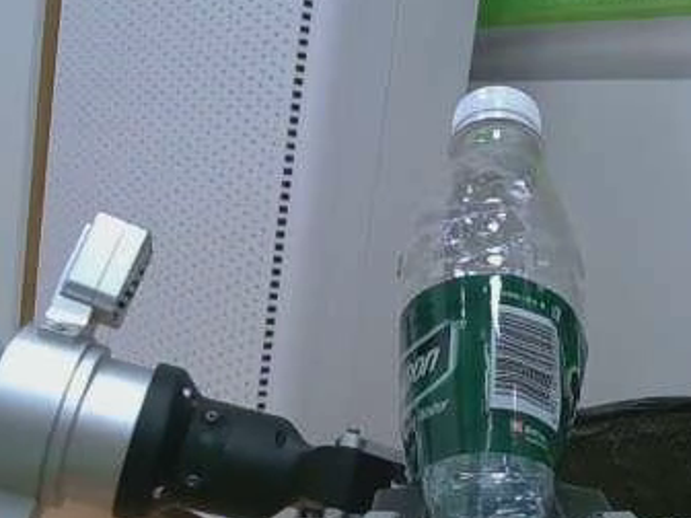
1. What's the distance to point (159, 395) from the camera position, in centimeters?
about 33.4 cm
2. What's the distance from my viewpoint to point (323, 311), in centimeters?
about 93.9 cm
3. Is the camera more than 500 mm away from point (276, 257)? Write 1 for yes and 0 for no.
1
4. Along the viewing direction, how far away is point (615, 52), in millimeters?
about 1152 mm
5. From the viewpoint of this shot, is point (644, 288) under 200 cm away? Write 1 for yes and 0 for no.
1
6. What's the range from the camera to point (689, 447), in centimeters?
about 32.6 cm
